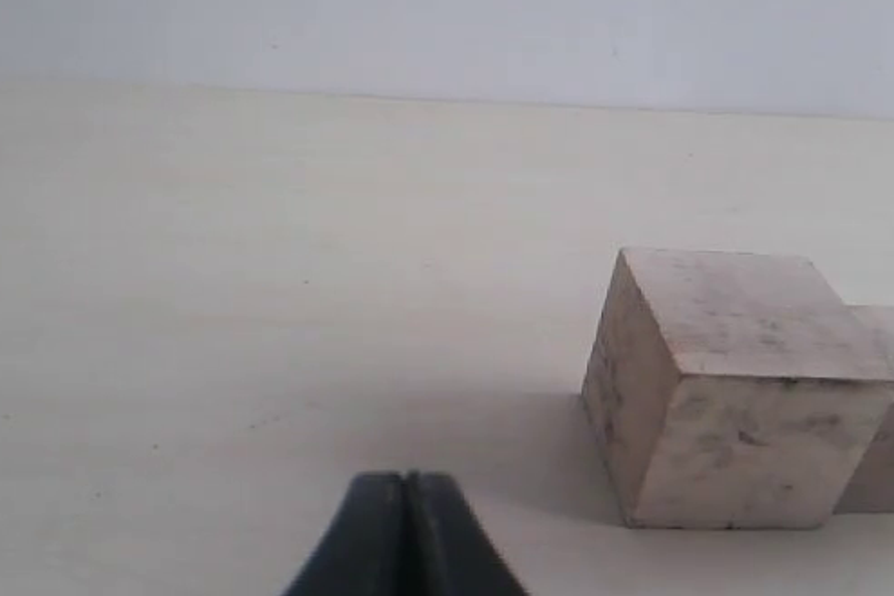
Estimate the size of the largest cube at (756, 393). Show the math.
True size ~ 11.7 cm
Endpoints: (584, 385), (890, 400)
Size in pixels = sqrt((890 - 584)**2 + (400 - 385)**2) = 306 px
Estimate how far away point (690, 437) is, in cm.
30.2
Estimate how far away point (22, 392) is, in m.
0.367
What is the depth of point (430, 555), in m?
0.093
